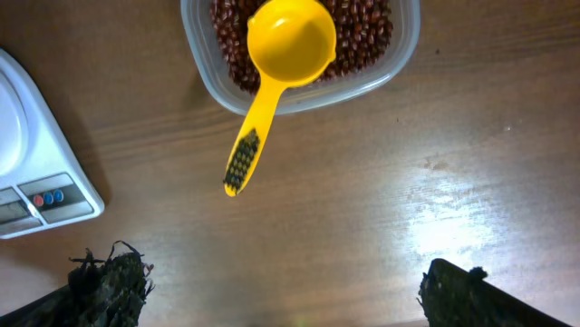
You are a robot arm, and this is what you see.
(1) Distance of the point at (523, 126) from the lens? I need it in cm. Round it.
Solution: 29 centimeters
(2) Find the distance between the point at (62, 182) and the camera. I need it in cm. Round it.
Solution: 32 centimeters
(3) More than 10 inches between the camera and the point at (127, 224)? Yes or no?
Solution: Yes
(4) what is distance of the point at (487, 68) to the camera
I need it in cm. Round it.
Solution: 27 centimeters
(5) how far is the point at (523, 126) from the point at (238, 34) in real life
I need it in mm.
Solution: 284 millimeters
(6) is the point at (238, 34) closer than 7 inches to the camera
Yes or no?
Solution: No
